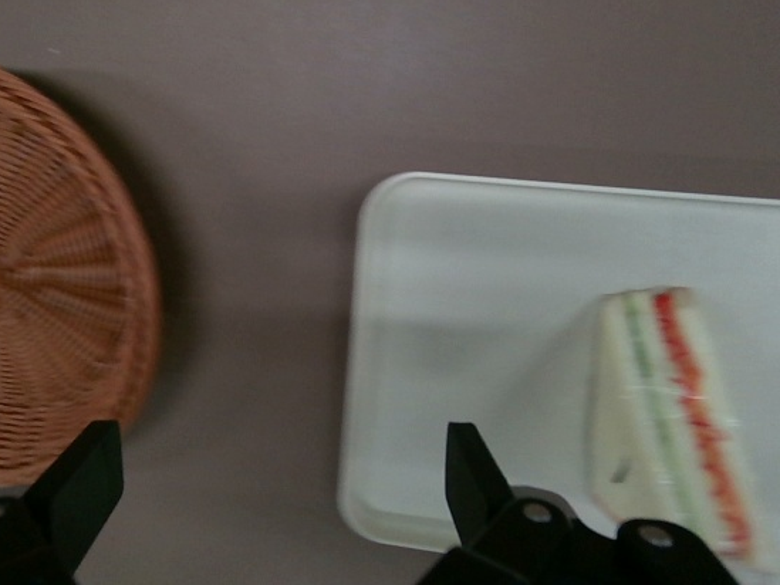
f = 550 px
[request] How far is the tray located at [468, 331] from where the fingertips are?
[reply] 8.6 inches from the fingertips.
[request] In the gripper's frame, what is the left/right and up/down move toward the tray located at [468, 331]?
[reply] Go 4.1 inches to the right and 1.2 inches down.
